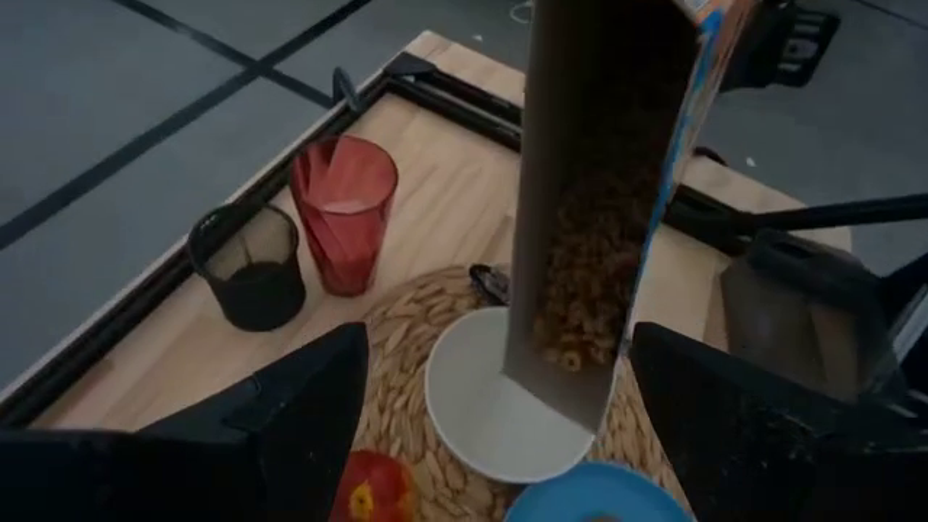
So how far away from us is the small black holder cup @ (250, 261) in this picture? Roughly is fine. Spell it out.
Forty-nine centimetres.
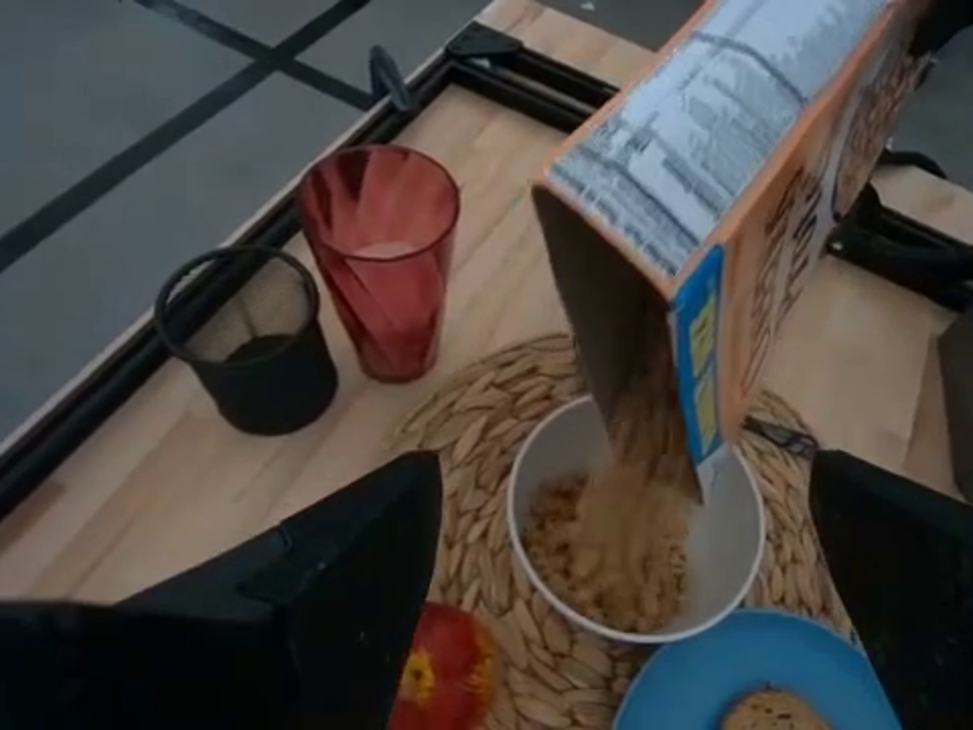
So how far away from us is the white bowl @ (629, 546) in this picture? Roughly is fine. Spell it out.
Thirty-seven centimetres.
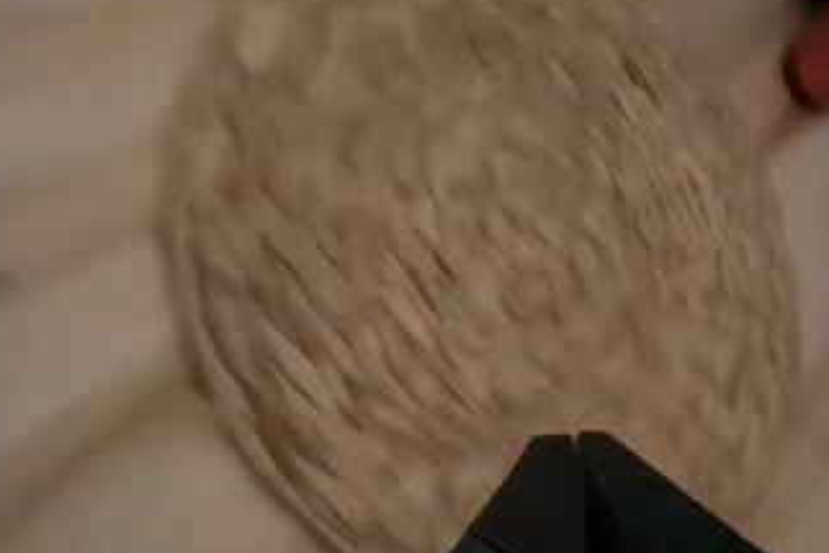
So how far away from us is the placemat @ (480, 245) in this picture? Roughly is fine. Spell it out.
Forty centimetres.
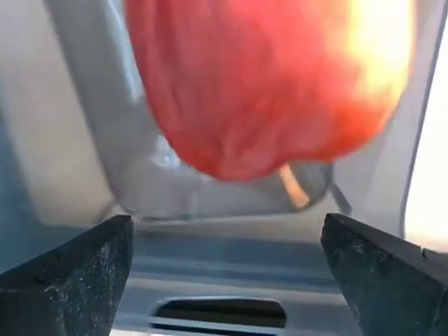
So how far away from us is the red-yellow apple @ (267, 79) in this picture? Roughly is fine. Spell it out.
Eight centimetres.
